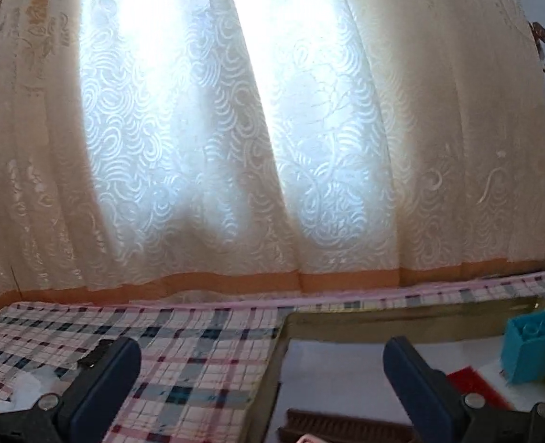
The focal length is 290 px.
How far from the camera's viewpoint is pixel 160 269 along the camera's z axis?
0.43 m

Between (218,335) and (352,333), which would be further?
(218,335)

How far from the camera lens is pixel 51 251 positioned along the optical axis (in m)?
0.42

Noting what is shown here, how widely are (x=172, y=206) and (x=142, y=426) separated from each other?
31.3 centimetres

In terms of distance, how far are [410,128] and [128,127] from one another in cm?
38.6

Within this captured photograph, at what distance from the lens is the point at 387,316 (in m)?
0.25

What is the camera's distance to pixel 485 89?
0.30 meters

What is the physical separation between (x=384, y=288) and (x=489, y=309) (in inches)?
6.70

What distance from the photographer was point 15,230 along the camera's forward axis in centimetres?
40.6

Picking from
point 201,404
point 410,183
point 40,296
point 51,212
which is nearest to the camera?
point 201,404

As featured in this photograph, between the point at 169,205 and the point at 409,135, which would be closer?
the point at 409,135

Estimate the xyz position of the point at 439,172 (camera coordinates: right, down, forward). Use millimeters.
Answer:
(223, -72, 344)

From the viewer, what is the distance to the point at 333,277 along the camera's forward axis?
39.5 centimetres

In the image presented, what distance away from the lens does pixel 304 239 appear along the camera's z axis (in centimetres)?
38.8

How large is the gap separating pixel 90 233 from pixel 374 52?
486 mm

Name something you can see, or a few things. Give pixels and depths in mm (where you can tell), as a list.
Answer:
- brown comb (346, 433): 148 mm
- plaid tablecloth (155, 388): 230 mm
- blue toy brick (540, 342)
- shallow brass-coloured tray (284, 340): 244 mm
- red flat brick (478, 388)

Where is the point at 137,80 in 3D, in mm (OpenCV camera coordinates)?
(-196, -217, 367)

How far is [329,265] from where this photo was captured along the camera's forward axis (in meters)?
0.39
